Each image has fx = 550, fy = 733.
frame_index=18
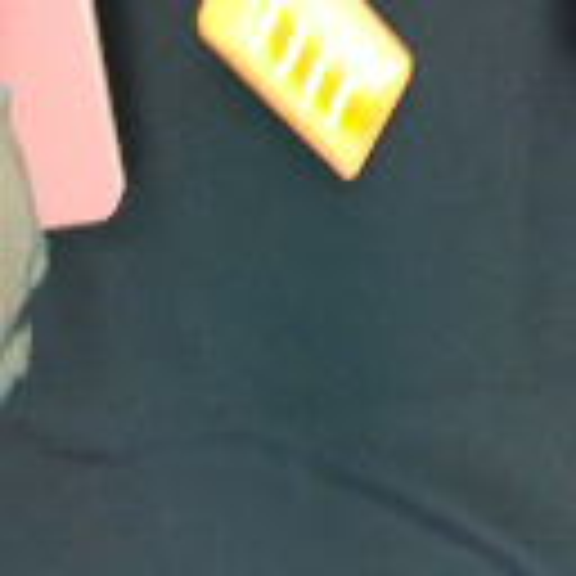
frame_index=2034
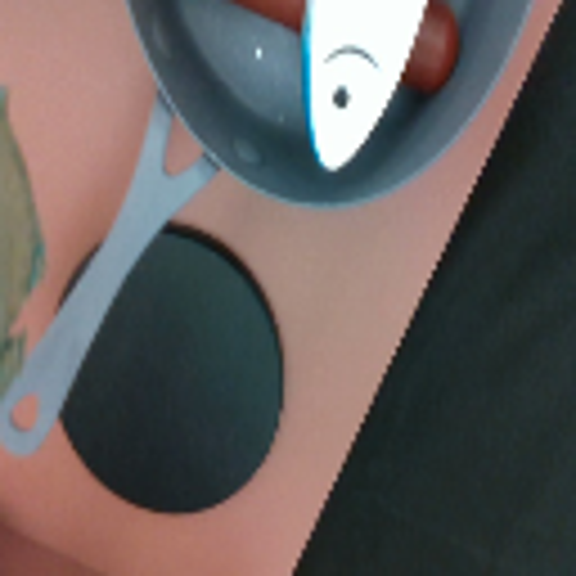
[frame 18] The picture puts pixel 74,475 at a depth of 0.391 m.
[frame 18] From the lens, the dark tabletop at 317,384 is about 0.372 m away.
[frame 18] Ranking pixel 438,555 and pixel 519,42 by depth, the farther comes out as pixel 438,555.
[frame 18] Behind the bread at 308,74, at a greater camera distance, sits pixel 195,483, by 0.115 m.
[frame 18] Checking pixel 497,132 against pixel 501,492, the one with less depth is pixel 497,132.
